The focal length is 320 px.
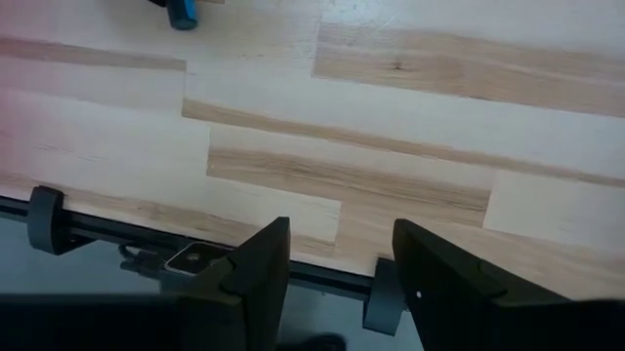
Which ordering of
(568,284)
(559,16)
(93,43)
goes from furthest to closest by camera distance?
(93,43) > (568,284) > (559,16)

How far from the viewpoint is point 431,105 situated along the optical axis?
0.22 m

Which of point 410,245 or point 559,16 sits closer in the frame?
point 410,245

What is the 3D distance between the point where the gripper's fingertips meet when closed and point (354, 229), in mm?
136

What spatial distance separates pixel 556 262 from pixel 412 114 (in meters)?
0.14

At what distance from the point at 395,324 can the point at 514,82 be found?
0.620 feet

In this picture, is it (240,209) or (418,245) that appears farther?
(240,209)

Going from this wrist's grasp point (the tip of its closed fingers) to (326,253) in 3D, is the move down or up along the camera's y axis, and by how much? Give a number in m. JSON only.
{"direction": "down", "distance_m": 0.041}

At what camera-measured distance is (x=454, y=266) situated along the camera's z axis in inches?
2.79

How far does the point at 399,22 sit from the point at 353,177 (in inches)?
4.39

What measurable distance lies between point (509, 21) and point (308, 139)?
6.03 inches

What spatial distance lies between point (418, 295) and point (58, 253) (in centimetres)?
33.7

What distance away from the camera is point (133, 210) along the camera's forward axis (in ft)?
0.90

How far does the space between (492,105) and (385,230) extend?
0.372 ft

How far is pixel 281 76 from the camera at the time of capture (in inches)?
9.23

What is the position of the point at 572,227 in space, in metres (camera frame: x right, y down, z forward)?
(0.177, 0.034, 0.215)

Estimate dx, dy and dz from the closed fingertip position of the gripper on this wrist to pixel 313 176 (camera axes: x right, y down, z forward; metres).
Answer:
(-0.010, -0.019, 0.132)

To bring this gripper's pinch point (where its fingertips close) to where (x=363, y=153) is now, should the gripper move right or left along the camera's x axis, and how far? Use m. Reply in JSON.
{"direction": "right", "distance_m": 0.026}

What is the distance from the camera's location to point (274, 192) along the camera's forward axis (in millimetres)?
249

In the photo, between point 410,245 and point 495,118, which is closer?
point 410,245

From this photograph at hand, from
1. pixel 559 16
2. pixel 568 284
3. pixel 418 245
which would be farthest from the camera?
pixel 568 284

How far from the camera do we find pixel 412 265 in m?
0.09

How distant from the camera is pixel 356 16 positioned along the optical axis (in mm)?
219

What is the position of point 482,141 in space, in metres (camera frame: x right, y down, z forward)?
(0.116, -0.024, 0.217)

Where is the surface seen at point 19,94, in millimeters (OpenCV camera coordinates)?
(-257, -73, 276)

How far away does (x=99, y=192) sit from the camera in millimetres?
277

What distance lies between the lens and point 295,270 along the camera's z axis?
25.5 centimetres
